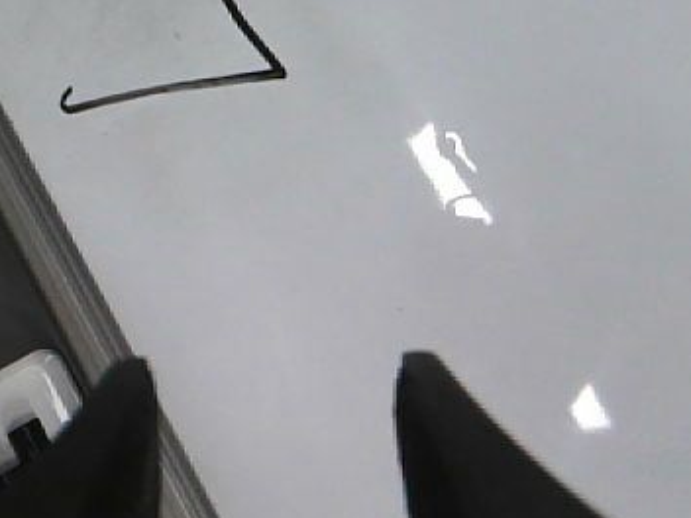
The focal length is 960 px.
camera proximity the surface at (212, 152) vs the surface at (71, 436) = the surface at (71, 436)
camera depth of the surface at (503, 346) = 305 millimetres
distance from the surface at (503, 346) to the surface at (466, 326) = 13 millimetres
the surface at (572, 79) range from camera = 292 millimetres
